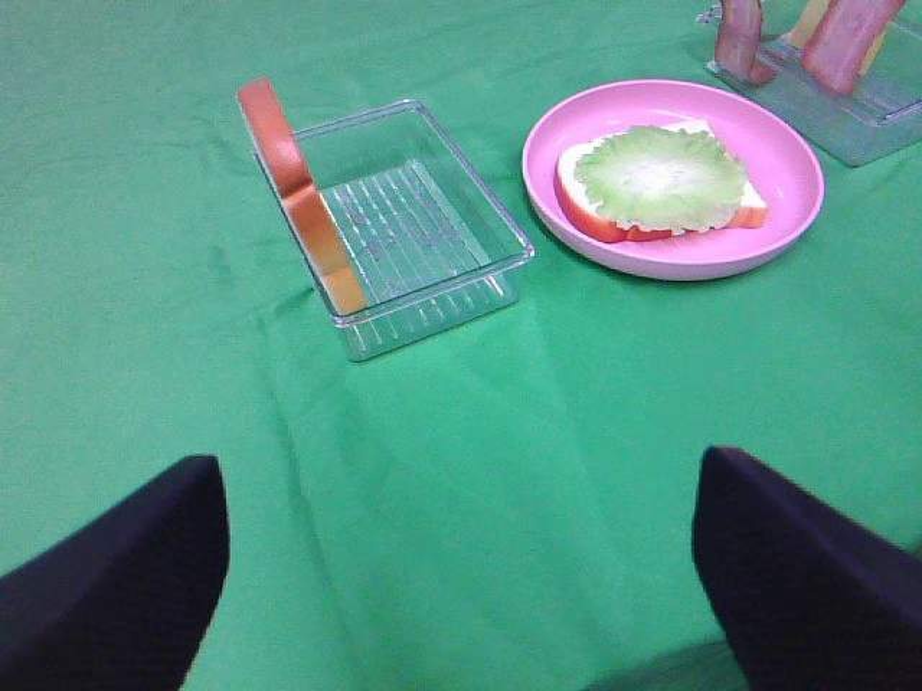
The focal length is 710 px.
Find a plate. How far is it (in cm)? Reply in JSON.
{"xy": [782, 166], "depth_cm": 53.2}
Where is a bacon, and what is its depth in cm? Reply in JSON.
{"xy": [850, 28], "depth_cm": 50.0}
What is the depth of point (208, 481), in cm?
11.2
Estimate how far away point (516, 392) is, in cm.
42.8
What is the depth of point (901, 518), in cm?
37.1
